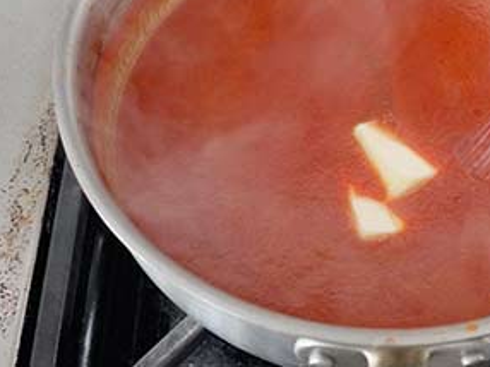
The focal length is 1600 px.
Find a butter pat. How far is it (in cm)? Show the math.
Pixel: (393, 160)
Endpoints: (357, 126), (418, 187)
Size in pixels = √((418 − 357)² + (187 − 126)²) = 86 px
Real size ≈ 3.7 cm
Distance = focal length × real size / size in pixels = 1600 × 3.7 / 86 = 68.8 cm
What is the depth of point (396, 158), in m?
0.68
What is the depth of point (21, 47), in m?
0.72
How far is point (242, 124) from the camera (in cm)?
68.9
